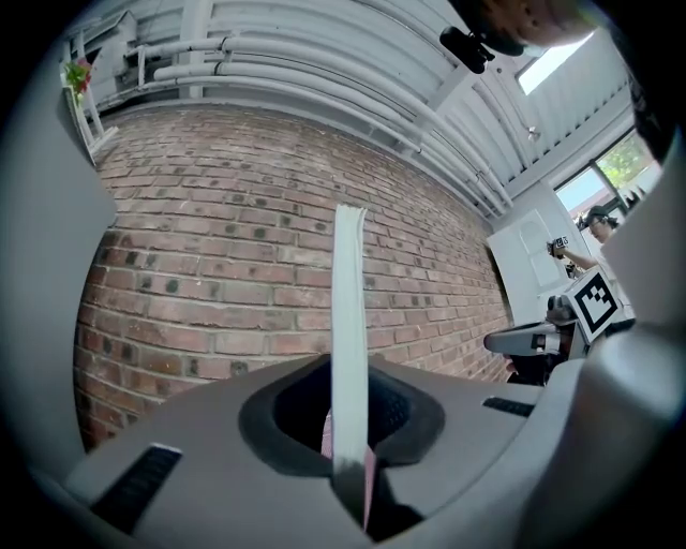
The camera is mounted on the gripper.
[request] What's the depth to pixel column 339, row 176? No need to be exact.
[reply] Somewhere near 67 centimeters.
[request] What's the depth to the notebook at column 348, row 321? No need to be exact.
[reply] Somewhere near 9 centimeters.
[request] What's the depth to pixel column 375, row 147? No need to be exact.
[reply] Somewhere near 103 centimeters.
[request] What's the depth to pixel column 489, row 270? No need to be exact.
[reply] Somewhere near 113 centimeters.
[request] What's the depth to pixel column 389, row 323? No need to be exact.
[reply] Somewhere near 50 centimeters.
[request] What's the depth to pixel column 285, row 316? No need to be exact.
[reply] Somewhere near 38 centimeters.
